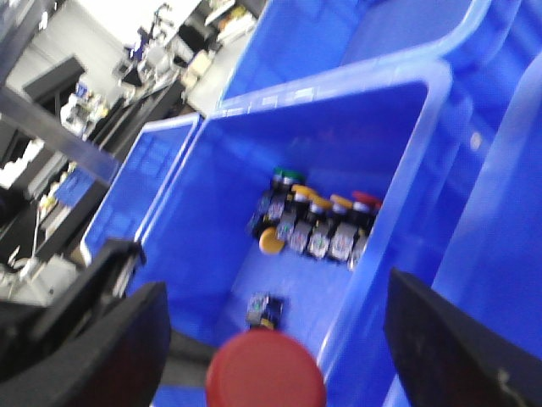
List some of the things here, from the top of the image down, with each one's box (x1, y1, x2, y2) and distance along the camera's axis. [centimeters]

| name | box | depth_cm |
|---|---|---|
| blue plastic bin | [222, 0, 542, 129] | 26.7 |
| blue plastic bin | [433, 54, 542, 359] | 19.1 |
| blue plastic bin | [130, 62, 490, 407] | 36.4 |
| blue plastic bin | [81, 114, 200, 263] | 101.0 |
| small bottle with green cap | [277, 184, 317, 242] | 55.4 |
| small bottle with green cap | [307, 194, 353, 259] | 48.8 |
| small bottle with green cap | [288, 196, 333, 253] | 51.8 |

